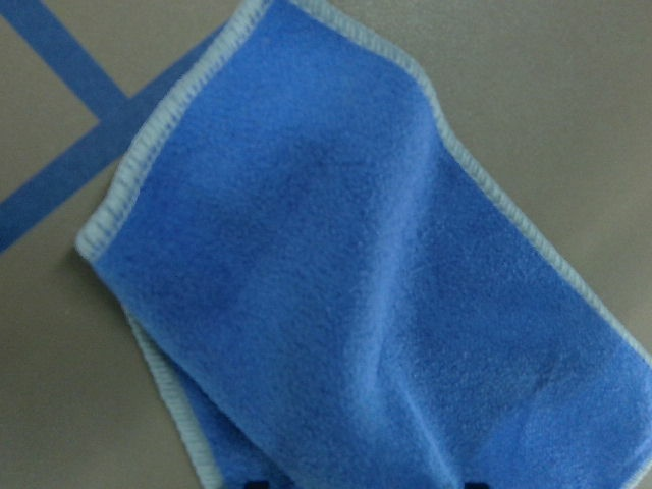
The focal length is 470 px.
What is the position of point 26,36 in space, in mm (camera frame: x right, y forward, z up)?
(-79, 123, 55)

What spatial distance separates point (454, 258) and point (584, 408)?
86 mm

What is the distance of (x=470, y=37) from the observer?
0.15m

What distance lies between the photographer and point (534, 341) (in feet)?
0.57

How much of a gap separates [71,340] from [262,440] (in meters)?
0.06

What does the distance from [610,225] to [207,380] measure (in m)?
0.16

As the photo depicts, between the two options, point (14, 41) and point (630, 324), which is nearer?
point (14, 41)

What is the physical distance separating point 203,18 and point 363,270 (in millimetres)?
85

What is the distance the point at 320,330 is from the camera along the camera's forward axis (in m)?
0.14

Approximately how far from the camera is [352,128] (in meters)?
0.14

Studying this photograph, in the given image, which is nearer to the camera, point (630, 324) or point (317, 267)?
point (317, 267)

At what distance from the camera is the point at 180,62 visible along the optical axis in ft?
0.44

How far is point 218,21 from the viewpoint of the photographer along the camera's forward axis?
0.443 feet

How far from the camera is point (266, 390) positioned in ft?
0.46

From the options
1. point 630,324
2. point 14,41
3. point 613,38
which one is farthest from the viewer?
point 630,324

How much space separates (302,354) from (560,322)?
10.3 centimetres

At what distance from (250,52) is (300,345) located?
3.40 inches

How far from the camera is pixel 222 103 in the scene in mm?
135

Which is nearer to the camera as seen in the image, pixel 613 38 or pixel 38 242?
pixel 38 242

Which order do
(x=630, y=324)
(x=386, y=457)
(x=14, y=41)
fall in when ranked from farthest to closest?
(x=630, y=324), (x=386, y=457), (x=14, y=41)

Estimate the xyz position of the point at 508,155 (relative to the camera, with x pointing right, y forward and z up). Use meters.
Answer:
(0.063, 0.164, 0.031)

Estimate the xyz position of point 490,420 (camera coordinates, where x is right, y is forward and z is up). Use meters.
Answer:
(0.061, 0.176, -0.066)

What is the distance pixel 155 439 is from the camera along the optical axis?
0.486 ft
